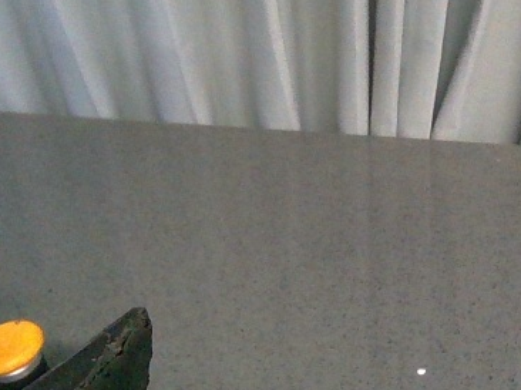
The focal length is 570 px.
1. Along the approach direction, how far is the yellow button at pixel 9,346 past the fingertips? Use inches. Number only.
6.2
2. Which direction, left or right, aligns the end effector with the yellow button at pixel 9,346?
left
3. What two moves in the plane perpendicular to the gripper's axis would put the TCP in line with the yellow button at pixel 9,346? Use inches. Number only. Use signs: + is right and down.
(-7.7, 6.3)
